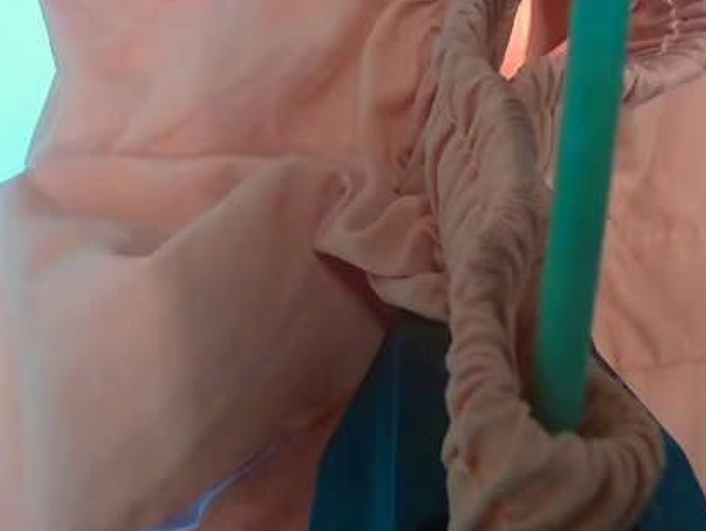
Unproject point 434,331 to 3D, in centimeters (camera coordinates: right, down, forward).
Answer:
(0.9, 0.7, 7.0)

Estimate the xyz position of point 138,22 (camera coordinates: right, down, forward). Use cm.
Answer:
(-3.9, -4.5, 12.6)

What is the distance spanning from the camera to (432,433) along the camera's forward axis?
0.062 meters

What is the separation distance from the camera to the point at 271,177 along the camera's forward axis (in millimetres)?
91

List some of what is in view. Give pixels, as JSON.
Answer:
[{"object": "thin wire hanger", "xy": [597, 94]}]

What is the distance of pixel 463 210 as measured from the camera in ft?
0.217

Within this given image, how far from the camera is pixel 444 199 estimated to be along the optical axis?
0.070 meters

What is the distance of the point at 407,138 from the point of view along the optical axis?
0.321ft

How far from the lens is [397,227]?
0.269 ft

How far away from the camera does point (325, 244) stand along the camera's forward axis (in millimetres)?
85

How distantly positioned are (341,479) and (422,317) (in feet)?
0.063

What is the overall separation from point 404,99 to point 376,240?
30 mm

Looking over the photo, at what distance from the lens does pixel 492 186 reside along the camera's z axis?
2.46 inches

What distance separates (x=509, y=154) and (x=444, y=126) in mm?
12
